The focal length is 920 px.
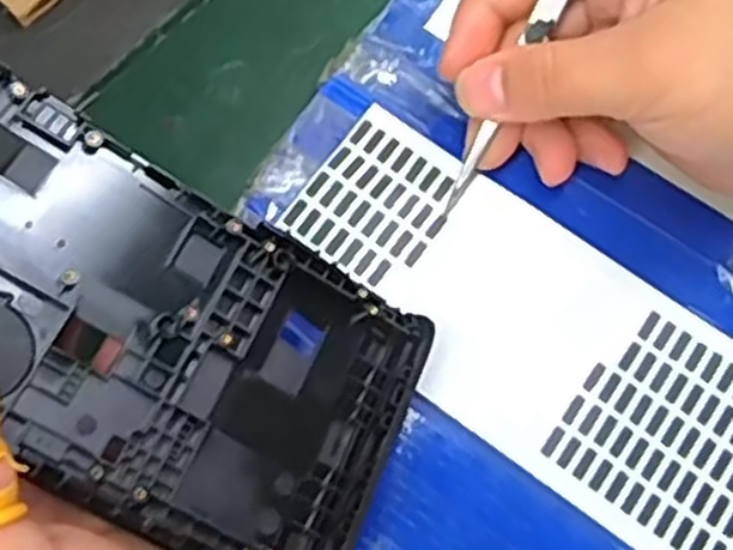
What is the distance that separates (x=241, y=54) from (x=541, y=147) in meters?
0.107

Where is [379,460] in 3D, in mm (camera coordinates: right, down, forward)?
(3, 43, 220)

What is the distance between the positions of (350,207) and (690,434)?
117mm

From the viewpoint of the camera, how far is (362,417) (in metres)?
0.233

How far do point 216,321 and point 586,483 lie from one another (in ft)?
0.372

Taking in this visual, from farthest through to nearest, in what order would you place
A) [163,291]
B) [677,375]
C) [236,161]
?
[236,161] → [677,375] → [163,291]

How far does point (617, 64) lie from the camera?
22.2 centimetres

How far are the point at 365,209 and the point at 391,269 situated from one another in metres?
0.020

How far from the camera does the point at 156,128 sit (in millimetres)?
296

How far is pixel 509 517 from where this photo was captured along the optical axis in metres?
0.260

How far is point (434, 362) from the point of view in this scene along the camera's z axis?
268 mm

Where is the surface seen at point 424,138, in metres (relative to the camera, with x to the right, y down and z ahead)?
(0.018, -0.043, 0.285)

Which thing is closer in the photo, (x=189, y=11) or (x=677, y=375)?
(x=677, y=375)

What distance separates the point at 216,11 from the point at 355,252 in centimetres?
10.0

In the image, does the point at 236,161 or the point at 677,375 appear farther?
the point at 236,161

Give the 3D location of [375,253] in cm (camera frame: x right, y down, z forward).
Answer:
(0.3, -0.7, 27.5)

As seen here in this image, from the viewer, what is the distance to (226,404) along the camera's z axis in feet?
0.714

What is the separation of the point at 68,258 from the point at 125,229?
15mm

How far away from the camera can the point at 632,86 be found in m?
0.222

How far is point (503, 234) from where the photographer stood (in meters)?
0.277

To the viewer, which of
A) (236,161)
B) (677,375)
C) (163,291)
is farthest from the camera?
(236,161)

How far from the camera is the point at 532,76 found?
240mm

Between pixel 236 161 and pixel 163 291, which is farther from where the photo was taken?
pixel 236 161
